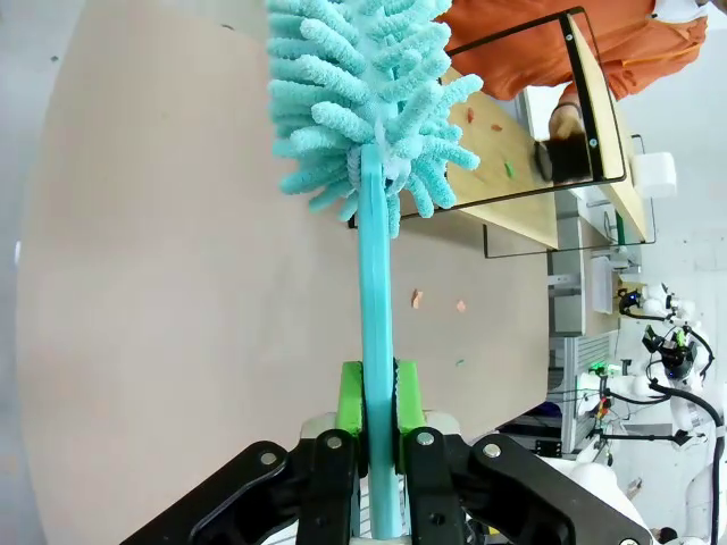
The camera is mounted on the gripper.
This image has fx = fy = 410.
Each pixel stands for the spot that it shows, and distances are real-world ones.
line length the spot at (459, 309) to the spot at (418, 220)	7.6 in
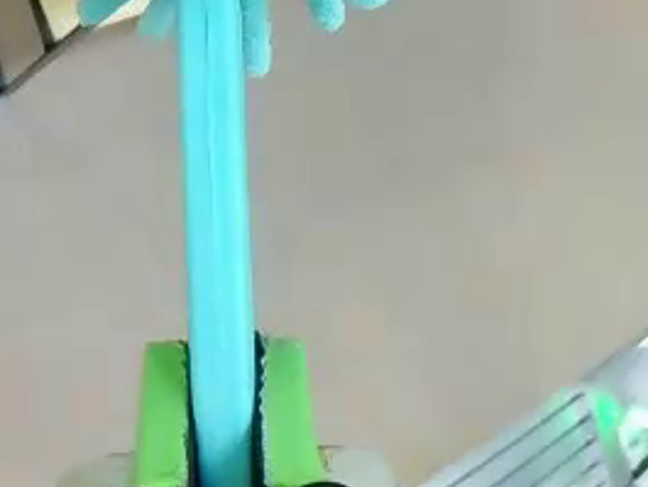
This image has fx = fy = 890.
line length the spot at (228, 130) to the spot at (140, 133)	17.3 in
